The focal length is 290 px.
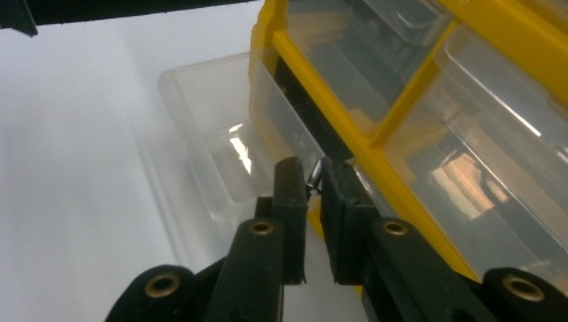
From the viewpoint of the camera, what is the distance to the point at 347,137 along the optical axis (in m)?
0.184

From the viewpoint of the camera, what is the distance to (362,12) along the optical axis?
170 mm

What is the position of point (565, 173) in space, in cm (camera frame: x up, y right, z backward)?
(-0.4, 10.0, -10.2)

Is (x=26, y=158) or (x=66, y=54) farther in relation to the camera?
(x=66, y=54)

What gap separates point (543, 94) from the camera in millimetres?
91

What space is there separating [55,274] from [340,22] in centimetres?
27.1

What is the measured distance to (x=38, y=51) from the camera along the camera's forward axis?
326mm

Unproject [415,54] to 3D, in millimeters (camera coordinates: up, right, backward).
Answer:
(52, 64, -139)

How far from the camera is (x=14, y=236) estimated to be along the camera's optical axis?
0.737ft

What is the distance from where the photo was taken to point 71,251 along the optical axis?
0.225 meters

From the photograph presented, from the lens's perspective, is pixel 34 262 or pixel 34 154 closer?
pixel 34 262

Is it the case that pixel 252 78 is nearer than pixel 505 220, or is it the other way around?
pixel 505 220

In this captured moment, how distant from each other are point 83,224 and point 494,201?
282 mm

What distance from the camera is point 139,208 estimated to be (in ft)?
0.826

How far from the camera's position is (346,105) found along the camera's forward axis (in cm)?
18.9

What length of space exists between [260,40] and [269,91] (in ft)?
0.134

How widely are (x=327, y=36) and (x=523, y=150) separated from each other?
0.131m
